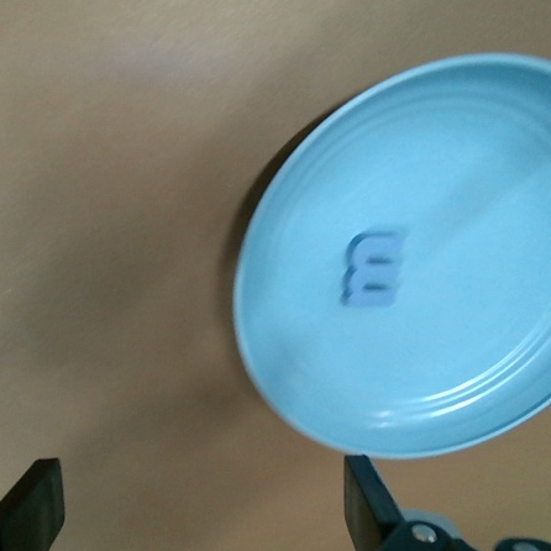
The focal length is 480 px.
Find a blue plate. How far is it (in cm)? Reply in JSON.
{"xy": [530, 362], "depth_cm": 25.8}
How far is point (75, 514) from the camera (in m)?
0.288
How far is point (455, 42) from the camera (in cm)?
20.1
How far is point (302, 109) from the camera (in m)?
0.205
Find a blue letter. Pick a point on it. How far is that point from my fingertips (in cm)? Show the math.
Where the fingertips would meet: at (204, 463), depth ≈ 16.4 cm
Blue letter: at (376, 267), depth ≈ 22.7 cm
Ahead = object depth - fingertip depth = 22.7 - 16.4 = 6.3 cm
Right of the fingertips ≈ 7.7 cm
Down from the fingertips ≈ -7.0 cm
Straight-line distance = √(ahead² + right² + down²) = √(6.3² + 7.7² + (-7.0)²) = 12.2 cm
